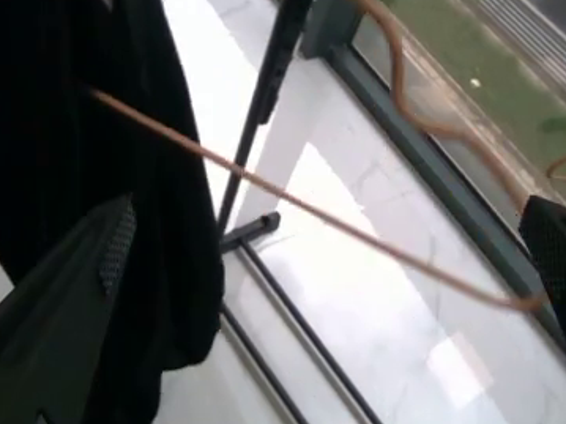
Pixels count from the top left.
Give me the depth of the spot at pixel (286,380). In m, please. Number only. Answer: 1.10
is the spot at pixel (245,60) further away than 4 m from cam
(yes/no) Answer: no
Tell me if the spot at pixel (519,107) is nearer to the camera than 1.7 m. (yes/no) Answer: yes
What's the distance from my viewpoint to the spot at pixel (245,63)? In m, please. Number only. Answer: 1.64
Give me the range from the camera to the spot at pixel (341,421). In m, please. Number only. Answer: 1.09
